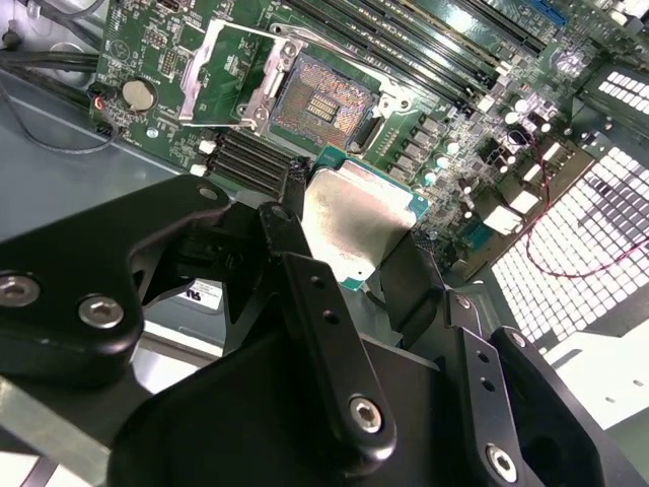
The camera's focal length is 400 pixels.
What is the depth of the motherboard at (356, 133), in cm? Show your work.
Actual span ≈ 31.5 cm
Edge pixels: (121, 133), (574, 133)
Span in the image = 574 - 121 = 453 px
Depth = focal length × actual span / span in the image = 400 × 31.5 / 453 = 27.8 cm
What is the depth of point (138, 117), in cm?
28.1
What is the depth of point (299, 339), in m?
0.08
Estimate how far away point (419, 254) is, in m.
0.14
